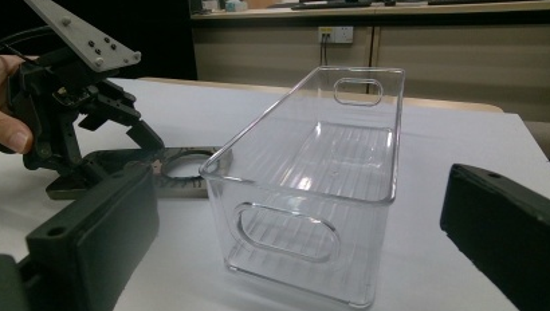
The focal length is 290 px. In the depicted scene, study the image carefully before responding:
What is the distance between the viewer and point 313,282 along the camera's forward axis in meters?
0.17

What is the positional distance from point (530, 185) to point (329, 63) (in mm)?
1401

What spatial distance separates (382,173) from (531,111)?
59.62 inches

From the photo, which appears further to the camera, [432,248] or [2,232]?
[2,232]

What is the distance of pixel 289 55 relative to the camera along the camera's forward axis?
1.60 metres

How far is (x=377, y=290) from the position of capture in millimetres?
171

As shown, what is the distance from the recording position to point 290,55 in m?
1.60

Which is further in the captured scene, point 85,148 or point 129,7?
point 129,7

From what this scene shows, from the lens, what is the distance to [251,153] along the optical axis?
21.3cm

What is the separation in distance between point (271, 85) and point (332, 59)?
387 mm

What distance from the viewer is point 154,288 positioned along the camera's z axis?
0.587 ft

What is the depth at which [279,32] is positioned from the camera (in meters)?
1.56

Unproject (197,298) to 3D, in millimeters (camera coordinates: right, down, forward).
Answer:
(-45, 84, 171)

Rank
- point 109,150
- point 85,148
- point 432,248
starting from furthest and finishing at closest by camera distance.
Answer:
point 85,148 → point 109,150 → point 432,248

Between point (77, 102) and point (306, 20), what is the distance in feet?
3.49

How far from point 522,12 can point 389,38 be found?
1.825 ft

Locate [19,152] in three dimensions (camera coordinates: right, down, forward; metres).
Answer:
(-0.192, -0.003, 0.215)

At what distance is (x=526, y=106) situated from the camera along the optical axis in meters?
1.32

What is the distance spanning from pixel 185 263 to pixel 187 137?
210 millimetres

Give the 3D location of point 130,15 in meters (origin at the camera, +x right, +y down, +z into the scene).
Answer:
(-0.719, -0.699, 1.429)

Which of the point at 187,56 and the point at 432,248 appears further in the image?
the point at 187,56

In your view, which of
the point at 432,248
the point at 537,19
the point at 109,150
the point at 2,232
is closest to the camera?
the point at 432,248

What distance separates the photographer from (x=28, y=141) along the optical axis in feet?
0.71
